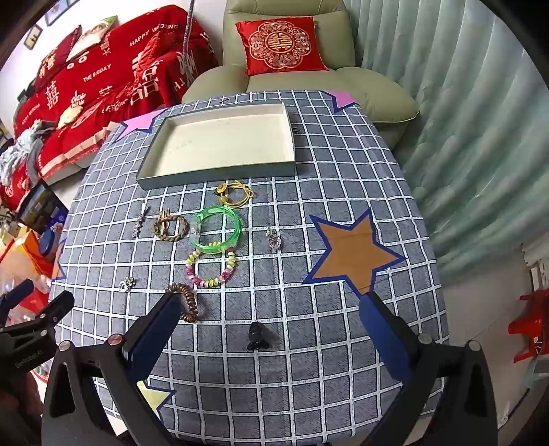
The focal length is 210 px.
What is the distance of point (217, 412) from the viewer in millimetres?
193

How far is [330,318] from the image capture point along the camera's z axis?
0.245 metres

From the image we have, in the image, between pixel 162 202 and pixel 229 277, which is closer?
pixel 229 277

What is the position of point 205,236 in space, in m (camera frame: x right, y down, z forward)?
(-0.094, 0.003, 0.301)

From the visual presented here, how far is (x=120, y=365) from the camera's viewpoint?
0.050 m

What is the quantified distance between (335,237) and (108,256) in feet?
1.248

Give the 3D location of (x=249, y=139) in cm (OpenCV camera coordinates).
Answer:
(-3.8, -19.1, 39.2)

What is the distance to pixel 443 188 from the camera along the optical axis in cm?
61.3

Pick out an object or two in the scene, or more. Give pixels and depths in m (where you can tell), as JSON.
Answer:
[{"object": "shallow tray", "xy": [219, 173], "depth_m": 0.330}, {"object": "bench", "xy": [343, 360], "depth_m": 0.220}, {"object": "brown coil hair tie", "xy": [190, 301]}]

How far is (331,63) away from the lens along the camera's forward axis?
84.0 cm

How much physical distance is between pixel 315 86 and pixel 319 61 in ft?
0.917

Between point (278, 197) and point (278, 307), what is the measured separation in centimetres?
16.6

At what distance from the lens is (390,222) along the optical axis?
30.4 centimetres

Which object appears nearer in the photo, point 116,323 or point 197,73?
point 116,323

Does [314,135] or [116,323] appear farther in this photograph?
[314,135]

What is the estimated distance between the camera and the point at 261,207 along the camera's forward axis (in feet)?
1.050

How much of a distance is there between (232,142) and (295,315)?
0.334 m

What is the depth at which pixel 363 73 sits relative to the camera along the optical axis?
0.754 m
